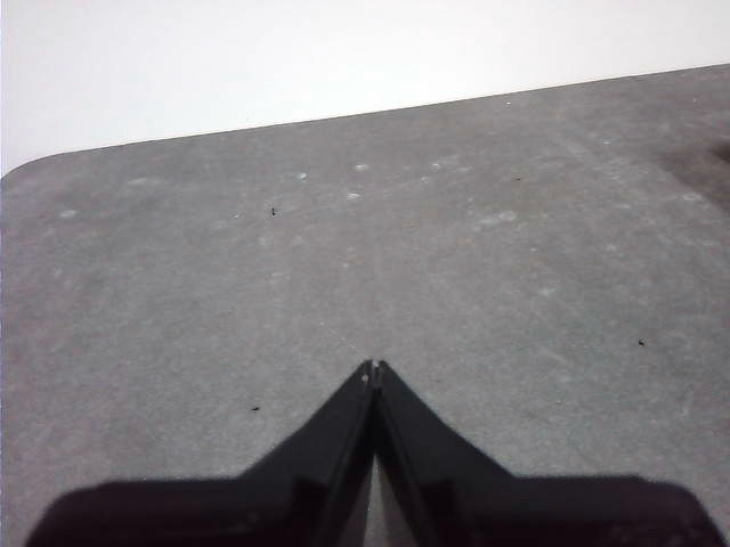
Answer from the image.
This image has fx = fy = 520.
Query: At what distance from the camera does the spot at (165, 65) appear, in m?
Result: The camera is 0.647 metres from the spot at (165, 65).
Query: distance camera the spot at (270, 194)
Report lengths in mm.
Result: 521 millimetres.
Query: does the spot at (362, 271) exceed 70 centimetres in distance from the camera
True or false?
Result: False.
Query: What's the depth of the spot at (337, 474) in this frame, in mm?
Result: 80 millimetres, roughly.
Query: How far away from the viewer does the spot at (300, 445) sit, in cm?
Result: 8.9 centimetres.
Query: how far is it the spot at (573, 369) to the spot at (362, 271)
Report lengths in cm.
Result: I'd say 16.4 centimetres.
